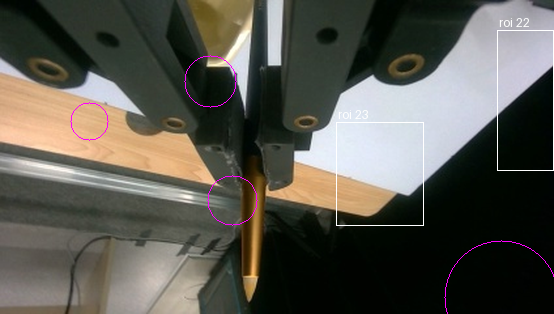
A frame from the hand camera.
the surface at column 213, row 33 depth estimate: 24.3 centimeters.
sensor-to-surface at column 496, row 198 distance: 89.7 centimeters.
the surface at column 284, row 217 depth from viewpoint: 171.1 centimeters.
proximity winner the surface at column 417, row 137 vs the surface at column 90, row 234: The surface at column 417, row 137.
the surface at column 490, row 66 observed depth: 44.2 centimeters.
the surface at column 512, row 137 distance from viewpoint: 88.3 centimeters.
